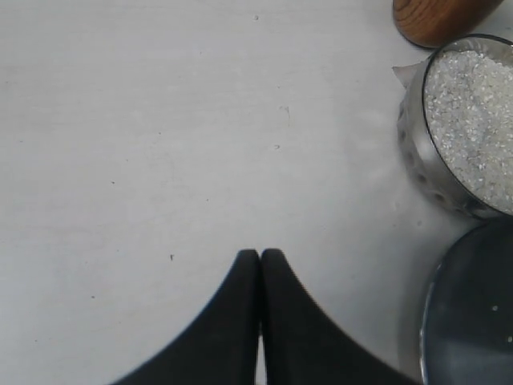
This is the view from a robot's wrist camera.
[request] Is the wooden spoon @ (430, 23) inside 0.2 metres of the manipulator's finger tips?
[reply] no
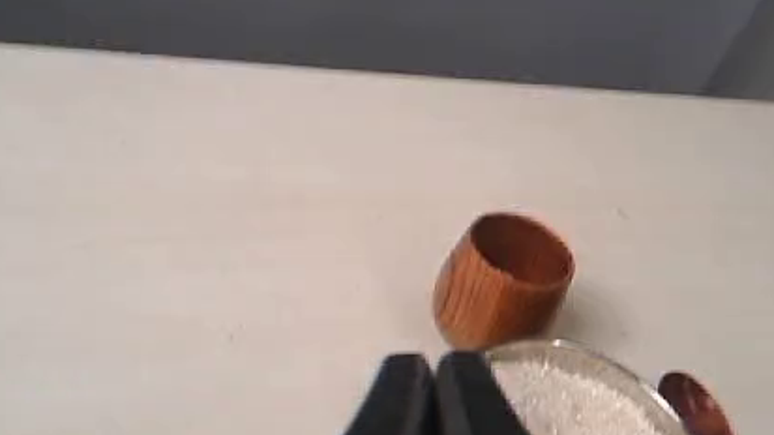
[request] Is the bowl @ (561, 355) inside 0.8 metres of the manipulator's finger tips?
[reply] yes
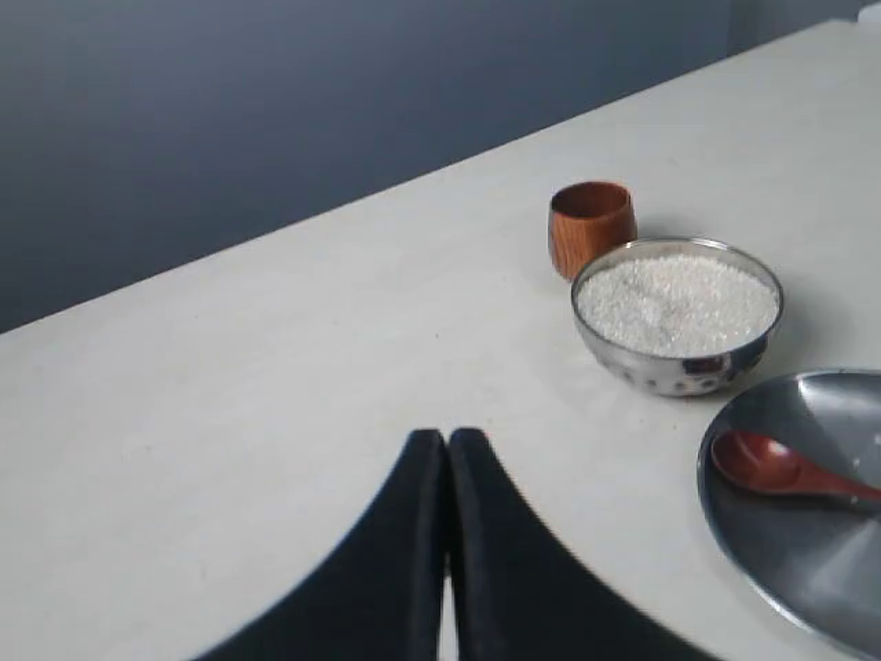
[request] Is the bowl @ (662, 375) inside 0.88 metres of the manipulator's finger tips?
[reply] yes
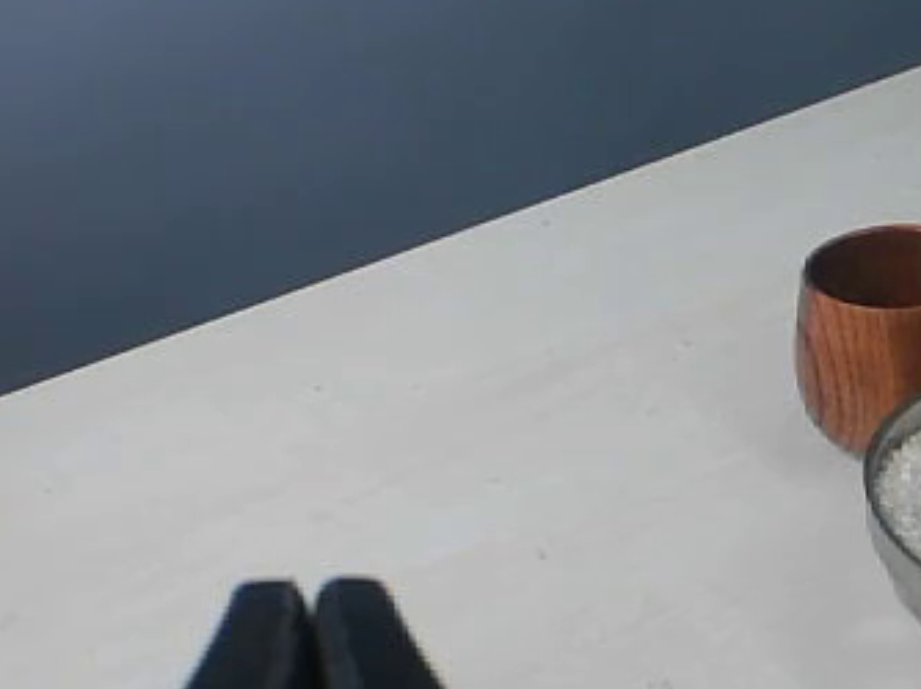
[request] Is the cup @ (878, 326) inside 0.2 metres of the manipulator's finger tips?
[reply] no
